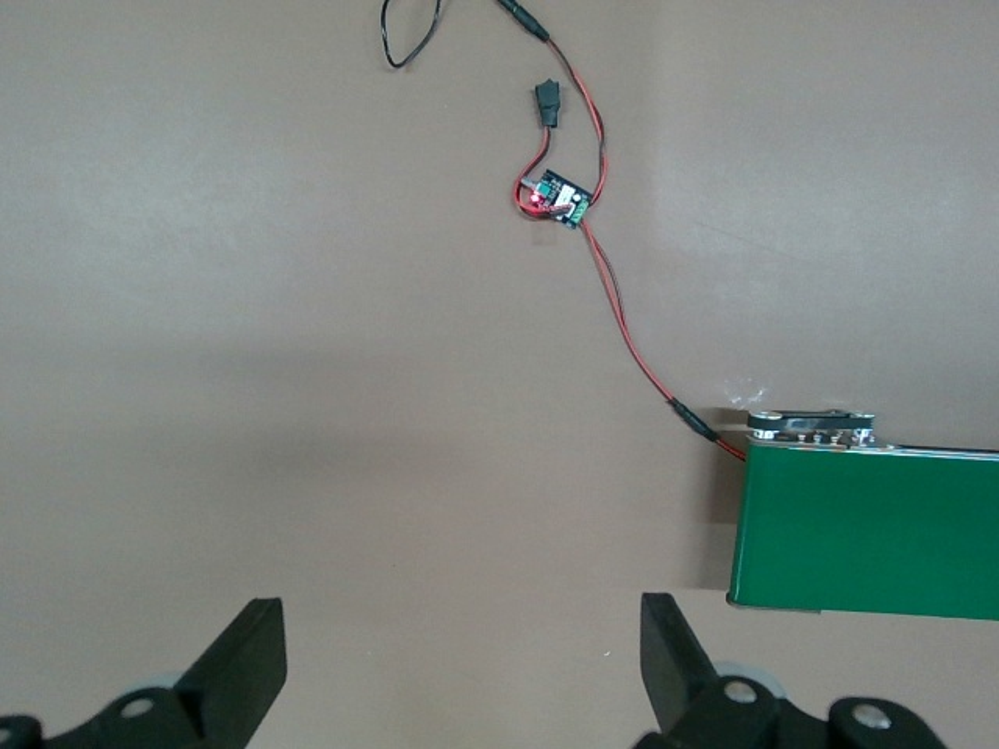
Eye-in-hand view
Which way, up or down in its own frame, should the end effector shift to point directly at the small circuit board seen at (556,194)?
Up.
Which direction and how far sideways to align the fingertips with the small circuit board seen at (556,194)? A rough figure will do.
6 centimeters to the right.
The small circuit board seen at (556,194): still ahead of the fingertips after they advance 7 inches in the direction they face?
Yes.
